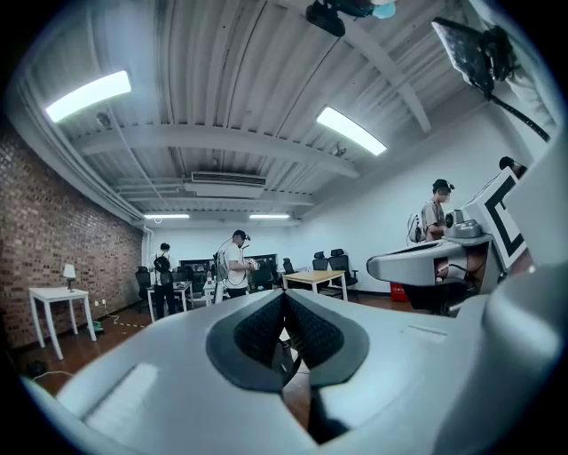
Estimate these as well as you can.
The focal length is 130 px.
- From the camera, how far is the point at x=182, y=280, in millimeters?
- 3481 millimeters, roughly.
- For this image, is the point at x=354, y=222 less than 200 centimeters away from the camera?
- nope
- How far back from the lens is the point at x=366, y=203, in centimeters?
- Looks like 271.5 centimeters.
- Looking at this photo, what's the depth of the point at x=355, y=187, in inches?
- I'd say 116.5 inches.
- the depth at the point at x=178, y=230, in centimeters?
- 387.6 centimeters.
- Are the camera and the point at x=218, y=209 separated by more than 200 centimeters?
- yep
